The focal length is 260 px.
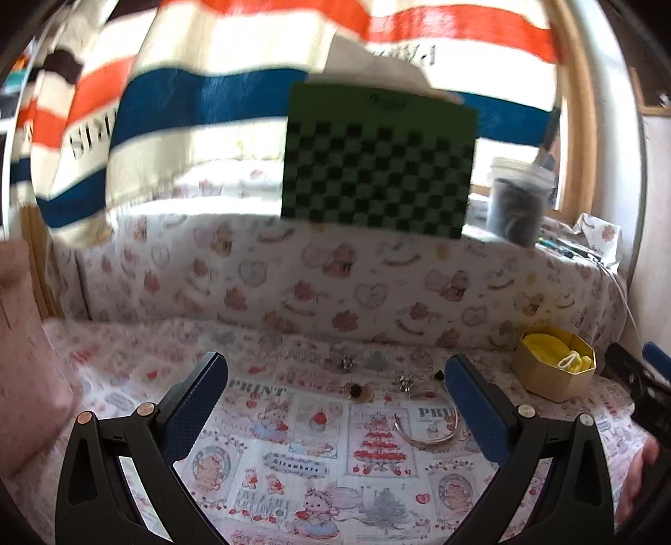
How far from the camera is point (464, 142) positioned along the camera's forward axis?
0.617 feet

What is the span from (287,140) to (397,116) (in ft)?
0.326

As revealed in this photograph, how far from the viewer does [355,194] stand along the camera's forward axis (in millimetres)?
219

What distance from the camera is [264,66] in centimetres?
19.3

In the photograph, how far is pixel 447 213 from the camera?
219 millimetres

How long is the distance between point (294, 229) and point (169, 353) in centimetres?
19.8

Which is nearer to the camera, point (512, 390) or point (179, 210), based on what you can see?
point (512, 390)

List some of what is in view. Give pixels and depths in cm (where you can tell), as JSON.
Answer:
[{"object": "octagonal box", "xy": [554, 373]}, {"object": "printed cloth", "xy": [319, 461], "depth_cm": 15.2}, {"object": "bangle", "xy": [427, 424]}, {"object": "tissue box", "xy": [378, 159], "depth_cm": 20.4}, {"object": "tub", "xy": [518, 206], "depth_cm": 24.5}]

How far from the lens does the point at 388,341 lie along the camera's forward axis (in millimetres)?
304

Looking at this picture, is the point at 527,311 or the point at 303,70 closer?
the point at 303,70

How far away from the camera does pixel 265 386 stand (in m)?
0.216

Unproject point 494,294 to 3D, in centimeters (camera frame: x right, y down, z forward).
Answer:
(19.4, 1.7, 26.9)

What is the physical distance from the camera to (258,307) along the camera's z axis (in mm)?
295

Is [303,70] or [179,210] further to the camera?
[179,210]

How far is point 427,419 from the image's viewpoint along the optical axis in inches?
7.69

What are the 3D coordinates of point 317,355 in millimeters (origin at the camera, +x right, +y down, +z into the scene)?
(-18, 81, 270)

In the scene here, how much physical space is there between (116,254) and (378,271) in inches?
14.80

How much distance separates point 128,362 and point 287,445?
0.679ft
